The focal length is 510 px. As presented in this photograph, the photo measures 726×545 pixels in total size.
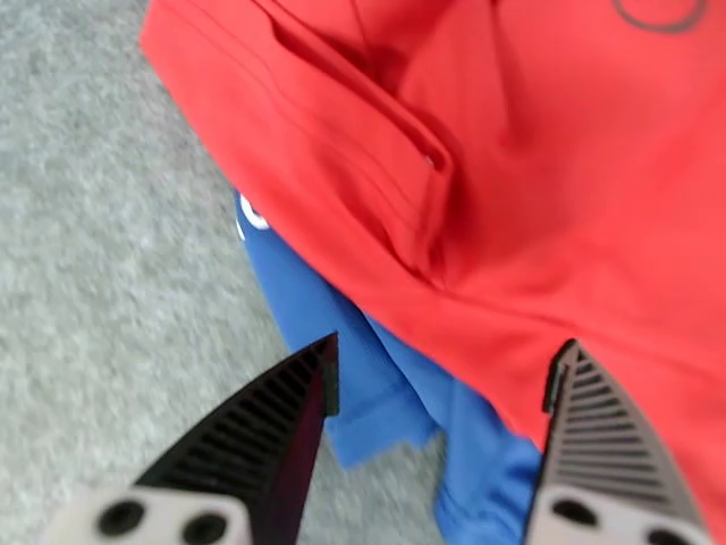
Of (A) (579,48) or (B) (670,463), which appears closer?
(B) (670,463)

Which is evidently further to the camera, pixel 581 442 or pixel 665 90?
pixel 665 90

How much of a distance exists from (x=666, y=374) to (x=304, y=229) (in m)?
0.13

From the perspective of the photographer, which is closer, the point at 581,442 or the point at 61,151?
the point at 581,442

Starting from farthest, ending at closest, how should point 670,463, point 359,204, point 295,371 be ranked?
1. point 359,204
2. point 295,371
3. point 670,463

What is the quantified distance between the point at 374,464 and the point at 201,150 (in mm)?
118

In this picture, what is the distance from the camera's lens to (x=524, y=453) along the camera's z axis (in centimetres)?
16.4

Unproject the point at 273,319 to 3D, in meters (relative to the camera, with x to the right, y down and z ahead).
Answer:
(-0.027, 0.017, 0.174)

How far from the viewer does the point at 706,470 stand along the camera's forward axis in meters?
0.17

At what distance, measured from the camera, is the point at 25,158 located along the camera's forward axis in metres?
0.17

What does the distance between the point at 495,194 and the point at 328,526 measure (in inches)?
4.66

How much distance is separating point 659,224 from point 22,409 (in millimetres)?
218

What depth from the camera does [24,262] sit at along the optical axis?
0.548 ft

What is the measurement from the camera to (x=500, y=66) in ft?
0.54

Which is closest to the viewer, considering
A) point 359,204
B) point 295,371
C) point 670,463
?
point 670,463

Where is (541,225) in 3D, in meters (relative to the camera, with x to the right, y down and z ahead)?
(0.061, -0.014, 0.168)

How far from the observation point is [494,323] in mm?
164

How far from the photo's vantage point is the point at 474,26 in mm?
161

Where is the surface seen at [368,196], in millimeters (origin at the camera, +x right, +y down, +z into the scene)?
(4, -22, 158)

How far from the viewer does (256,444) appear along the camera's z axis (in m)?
0.09

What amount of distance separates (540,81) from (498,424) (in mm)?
110

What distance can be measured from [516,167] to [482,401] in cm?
7.6

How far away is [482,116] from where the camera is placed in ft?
0.54
